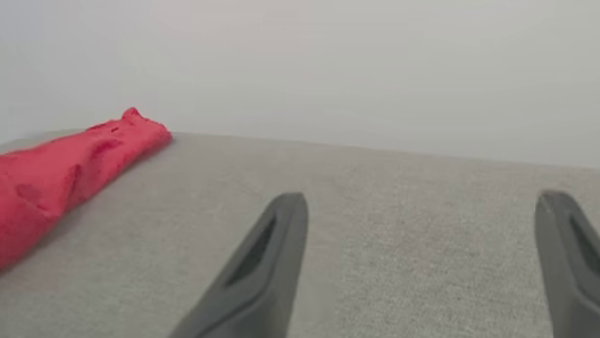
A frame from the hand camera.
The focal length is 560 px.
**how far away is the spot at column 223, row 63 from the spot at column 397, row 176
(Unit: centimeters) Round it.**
32 centimeters

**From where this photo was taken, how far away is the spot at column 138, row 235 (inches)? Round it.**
16 inches

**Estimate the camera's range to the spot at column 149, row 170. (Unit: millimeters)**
488 millimeters

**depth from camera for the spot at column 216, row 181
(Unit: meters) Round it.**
0.44 meters

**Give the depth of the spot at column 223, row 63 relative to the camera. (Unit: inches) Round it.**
25 inches

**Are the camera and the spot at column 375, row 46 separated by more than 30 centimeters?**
yes

